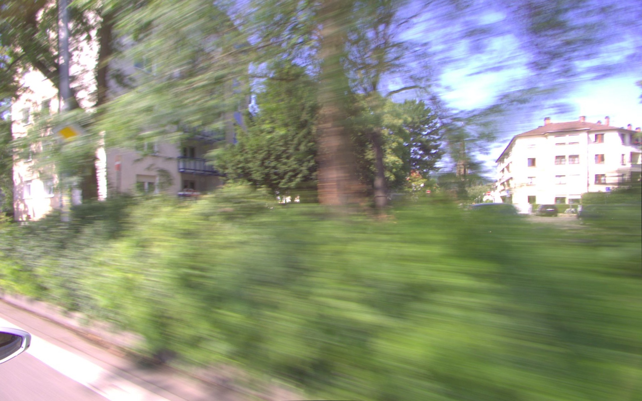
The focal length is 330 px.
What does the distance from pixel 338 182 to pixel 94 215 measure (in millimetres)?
4884

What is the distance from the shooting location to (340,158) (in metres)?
4.43

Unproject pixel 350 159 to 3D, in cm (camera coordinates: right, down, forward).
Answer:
(40, -62, 448)

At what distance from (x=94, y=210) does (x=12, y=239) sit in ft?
4.47

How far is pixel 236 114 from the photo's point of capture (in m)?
3.05

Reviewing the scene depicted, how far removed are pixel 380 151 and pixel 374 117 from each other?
12.4 m

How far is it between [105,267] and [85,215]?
9.09ft

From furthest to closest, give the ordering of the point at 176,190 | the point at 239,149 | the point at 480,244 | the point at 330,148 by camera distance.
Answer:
1. the point at 176,190
2. the point at 239,149
3. the point at 330,148
4. the point at 480,244

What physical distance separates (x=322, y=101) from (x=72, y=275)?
4452mm

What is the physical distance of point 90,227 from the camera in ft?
19.1

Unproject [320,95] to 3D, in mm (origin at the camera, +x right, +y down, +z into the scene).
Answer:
(-5, -651, 2002)

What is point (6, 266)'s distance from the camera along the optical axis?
4.84 m

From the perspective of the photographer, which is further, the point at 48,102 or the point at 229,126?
the point at 229,126

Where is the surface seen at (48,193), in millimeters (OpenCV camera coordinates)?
(-20471, -936, 24666)

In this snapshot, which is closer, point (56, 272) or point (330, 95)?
point (330, 95)

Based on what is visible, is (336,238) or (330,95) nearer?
(330,95)

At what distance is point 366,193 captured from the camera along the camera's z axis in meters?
37.3

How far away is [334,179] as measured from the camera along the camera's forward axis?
4.46m

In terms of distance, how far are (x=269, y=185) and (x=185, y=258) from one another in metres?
19.9

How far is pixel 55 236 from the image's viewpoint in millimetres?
5442

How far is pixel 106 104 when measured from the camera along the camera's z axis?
383cm

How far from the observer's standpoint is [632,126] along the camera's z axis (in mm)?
61684

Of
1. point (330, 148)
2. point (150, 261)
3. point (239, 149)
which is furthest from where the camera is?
point (239, 149)
